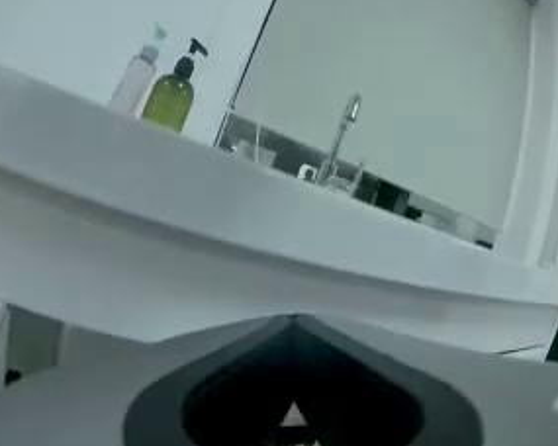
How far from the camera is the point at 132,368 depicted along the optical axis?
0.242 feet

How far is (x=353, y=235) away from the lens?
0.638 feet

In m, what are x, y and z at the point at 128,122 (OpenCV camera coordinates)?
(-0.076, -0.048, 0.134)

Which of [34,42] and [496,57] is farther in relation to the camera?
[496,57]

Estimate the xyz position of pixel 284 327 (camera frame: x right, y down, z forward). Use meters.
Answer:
(0.002, 0.037, 0.104)

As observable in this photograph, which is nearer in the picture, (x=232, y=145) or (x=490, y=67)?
(x=232, y=145)

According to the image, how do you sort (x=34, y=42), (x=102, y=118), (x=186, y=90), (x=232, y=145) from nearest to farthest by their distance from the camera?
(x=102, y=118)
(x=186, y=90)
(x=34, y=42)
(x=232, y=145)

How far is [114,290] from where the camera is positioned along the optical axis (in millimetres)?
185

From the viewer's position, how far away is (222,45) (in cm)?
59.0

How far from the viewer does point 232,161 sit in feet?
0.513

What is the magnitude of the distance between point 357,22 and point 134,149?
3.409ft

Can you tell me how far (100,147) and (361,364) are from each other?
0.143 metres

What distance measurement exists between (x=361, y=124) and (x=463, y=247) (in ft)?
2.608

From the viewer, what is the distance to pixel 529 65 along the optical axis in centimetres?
131.5

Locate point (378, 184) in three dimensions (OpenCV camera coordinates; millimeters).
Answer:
(384, -141, 1092)

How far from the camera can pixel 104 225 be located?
17.4 cm

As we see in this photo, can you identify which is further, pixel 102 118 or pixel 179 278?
pixel 179 278

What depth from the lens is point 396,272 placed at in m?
0.216

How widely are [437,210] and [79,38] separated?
1.399 metres

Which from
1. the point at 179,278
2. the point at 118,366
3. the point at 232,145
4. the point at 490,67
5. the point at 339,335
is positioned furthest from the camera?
the point at 490,67

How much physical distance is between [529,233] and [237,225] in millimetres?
1752

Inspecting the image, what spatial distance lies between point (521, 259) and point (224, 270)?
1717 millimetres

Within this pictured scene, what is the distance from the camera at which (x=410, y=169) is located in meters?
1.058
